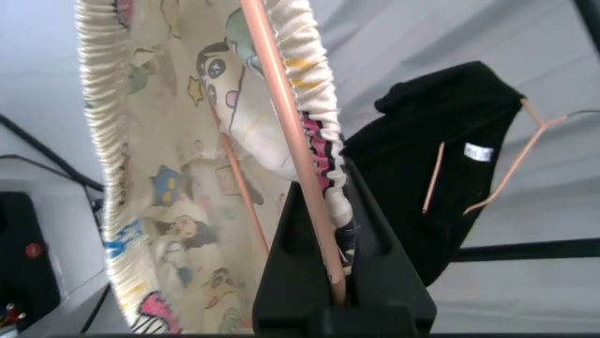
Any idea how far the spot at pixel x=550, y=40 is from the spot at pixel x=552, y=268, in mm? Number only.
753
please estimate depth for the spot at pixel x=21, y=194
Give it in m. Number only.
0.661
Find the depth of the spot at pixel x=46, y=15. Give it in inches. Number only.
40.5
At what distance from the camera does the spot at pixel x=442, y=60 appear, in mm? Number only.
1165
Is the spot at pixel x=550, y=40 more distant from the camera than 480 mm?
yes
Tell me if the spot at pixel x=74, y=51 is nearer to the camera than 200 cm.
yes
